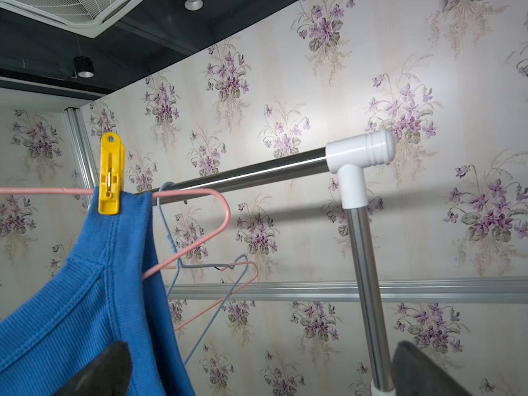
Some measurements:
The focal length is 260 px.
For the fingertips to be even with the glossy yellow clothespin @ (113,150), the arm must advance 12.1 cm.
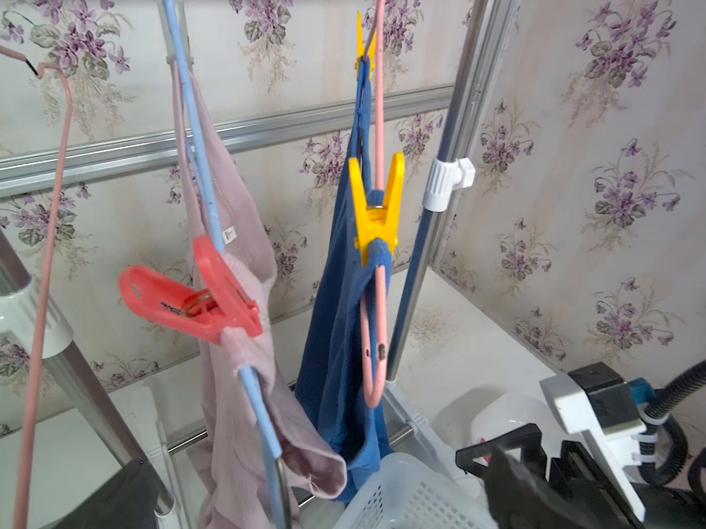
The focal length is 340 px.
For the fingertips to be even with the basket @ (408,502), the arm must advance 21.8 cm.
